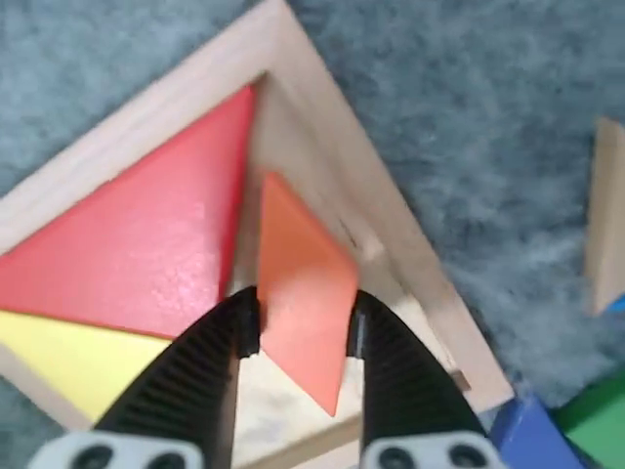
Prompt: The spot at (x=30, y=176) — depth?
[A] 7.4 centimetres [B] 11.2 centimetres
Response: [B] 11.2 centimetres

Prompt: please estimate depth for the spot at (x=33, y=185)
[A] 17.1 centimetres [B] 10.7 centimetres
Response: [B] 10.7 centimetres

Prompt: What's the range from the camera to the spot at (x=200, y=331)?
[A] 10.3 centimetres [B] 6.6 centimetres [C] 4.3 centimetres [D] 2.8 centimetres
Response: [A] 10.3 centimetres

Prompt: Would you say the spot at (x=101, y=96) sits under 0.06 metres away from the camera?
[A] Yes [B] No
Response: [B] No

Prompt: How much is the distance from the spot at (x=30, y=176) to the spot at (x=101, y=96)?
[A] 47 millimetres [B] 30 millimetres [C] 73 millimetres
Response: [B] 30 millimetres

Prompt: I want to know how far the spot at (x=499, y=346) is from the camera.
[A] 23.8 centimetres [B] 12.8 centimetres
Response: [B] 12.8 centimetres

